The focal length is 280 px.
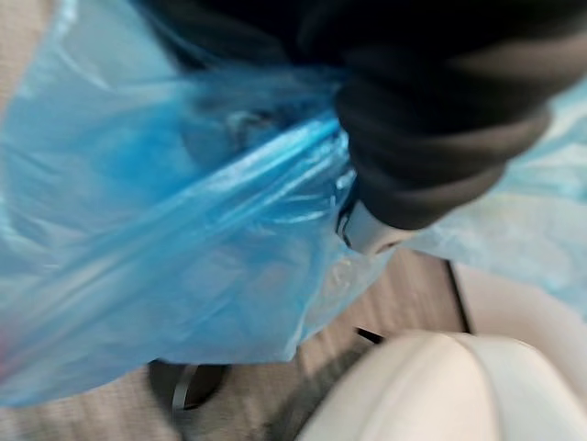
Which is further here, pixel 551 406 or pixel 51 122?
pixel 551 406

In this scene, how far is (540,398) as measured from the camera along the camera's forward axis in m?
0.612

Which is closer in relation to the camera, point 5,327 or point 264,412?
point 5,327

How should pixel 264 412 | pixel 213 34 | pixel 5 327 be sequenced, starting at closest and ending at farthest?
pixel 213 34
pixel 5 327
pixel 264 412

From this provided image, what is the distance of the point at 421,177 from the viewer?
7.6cm

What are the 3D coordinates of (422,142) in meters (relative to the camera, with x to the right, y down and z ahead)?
(0.028, -0.020, 0.066)

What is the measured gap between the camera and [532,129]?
6.2 cm

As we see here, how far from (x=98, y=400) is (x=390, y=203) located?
0.631 m

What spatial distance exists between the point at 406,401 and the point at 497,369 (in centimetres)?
30.1

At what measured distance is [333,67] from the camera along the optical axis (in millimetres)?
69

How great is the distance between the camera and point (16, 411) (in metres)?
0.412

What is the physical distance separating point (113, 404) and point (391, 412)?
1.636 feet

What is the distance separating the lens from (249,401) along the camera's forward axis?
0.684 meters

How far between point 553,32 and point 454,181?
0.037 m

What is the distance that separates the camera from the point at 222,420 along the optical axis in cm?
62.8

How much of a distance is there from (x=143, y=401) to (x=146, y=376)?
4.5 cm

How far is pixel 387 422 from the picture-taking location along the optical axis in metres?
0.483

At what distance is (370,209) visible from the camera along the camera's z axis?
0.324ft

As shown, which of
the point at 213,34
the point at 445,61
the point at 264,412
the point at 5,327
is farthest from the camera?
the point at 264,412

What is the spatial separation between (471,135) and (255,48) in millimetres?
76

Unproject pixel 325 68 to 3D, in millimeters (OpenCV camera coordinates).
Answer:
(6, -43, 75)

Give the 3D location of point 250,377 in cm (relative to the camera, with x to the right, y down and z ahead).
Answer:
(-12.9, 37.2, 69.7)
